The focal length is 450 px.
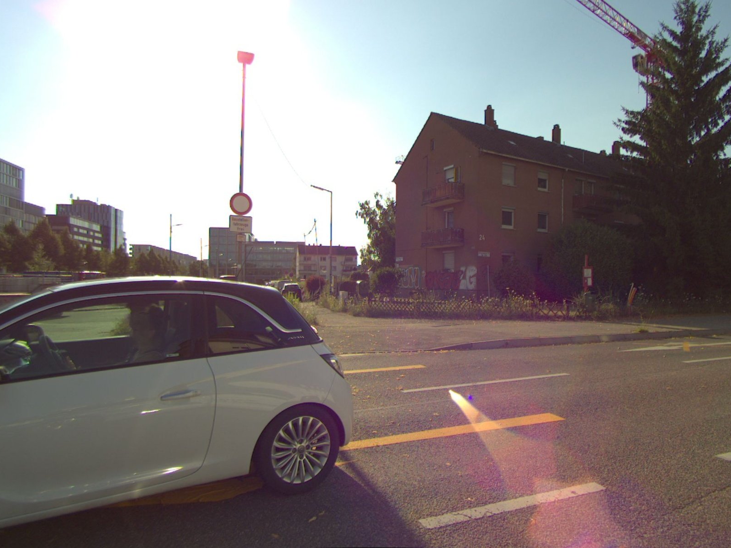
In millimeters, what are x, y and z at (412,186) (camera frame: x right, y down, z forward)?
(3572, -6346, 33773)

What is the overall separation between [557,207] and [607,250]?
7.04m

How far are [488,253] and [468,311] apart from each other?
39.0 feet

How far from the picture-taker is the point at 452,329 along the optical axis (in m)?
12.0

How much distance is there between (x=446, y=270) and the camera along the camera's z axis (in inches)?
1190

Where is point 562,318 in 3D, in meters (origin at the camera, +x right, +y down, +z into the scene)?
(6.71, 1.47, 15.18)

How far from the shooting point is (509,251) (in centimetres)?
2975

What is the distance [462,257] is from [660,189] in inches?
499

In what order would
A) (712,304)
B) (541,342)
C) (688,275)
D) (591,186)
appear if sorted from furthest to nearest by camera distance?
1. (591,186)
2. (688,275)
3. (712,304)
4. (541,342)

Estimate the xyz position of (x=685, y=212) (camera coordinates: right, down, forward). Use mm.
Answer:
(18632, -3444, 25871)

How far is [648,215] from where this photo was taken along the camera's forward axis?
26533mm

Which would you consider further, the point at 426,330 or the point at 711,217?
the point at 711,217

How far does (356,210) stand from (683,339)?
164 feet

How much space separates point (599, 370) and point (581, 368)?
26 centimetres

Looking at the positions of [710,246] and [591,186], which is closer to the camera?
[710,246]

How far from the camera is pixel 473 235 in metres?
28.1

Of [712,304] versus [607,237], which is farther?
[607,237]

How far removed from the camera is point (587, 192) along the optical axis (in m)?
32.0

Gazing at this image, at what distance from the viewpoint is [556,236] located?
2734 cm

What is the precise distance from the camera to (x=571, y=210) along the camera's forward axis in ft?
107

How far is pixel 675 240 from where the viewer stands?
25014 mm

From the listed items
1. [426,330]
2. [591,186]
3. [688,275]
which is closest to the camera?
[426,330]

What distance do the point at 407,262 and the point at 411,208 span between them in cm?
389
